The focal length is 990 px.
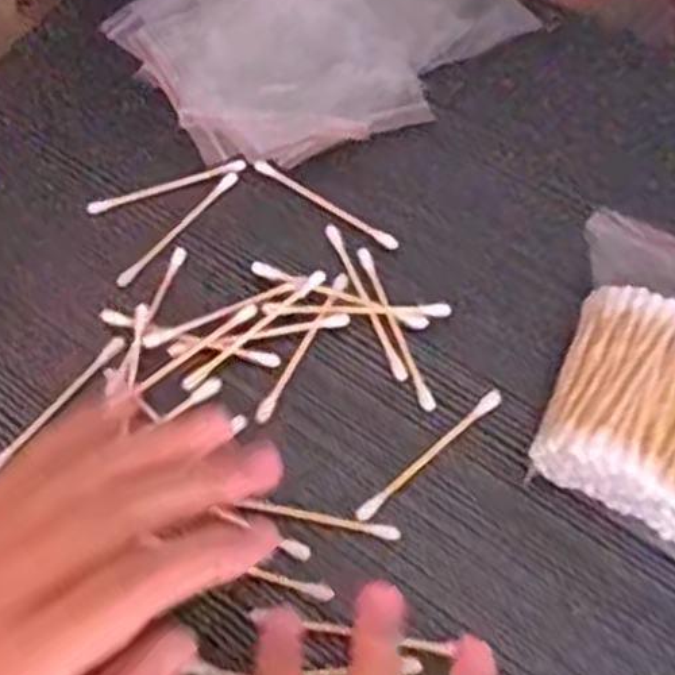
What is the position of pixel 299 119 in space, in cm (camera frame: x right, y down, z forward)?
(-1.7, -9.6, 43.4)

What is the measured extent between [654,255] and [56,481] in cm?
23.3

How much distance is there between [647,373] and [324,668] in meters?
0.144

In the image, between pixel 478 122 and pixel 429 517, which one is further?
pixel 478 122

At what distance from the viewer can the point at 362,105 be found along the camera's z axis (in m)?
0.438

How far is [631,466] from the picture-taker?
1.140ft

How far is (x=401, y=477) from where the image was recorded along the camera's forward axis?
0.370m

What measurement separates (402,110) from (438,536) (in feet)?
0.594

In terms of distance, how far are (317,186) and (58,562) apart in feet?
0.673

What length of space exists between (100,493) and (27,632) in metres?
0.040

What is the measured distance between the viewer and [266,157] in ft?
1.384

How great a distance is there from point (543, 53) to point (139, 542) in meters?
0.300

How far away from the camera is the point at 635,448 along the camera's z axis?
34.9 cm

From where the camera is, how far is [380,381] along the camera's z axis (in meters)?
0.387

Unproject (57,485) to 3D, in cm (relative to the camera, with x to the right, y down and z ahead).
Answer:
(-8.0, 4.2, 28.4)

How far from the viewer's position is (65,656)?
26.8 cm

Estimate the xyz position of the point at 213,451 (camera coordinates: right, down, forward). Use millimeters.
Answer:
(-37, 32, 296)

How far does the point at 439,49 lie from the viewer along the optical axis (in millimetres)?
453

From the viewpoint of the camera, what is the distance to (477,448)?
37.9cm
